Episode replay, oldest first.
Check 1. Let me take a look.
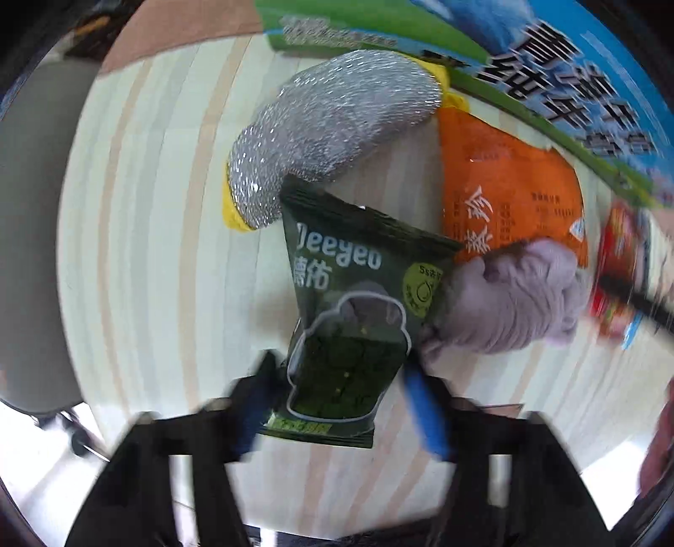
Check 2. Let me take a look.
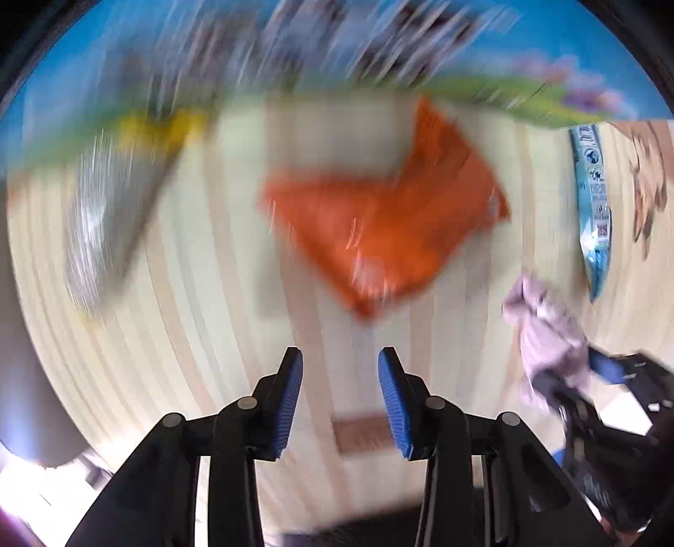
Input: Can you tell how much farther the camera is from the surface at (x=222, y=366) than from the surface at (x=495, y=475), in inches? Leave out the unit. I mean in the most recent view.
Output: 4.8
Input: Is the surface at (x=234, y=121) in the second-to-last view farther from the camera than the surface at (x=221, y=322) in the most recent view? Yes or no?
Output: no
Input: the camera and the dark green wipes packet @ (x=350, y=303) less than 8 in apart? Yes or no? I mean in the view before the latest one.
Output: yes
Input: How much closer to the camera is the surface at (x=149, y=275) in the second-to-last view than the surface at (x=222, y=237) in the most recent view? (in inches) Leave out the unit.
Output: 1.6
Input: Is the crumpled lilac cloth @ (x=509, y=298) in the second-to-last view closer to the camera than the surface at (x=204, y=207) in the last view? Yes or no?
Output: yes
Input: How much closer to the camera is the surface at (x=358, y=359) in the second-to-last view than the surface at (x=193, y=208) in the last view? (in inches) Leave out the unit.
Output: 2.0
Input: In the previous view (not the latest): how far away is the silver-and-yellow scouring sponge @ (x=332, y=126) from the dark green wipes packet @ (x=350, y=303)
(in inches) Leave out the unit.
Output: 2.3
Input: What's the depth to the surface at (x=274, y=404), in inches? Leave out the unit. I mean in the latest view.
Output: 3.1
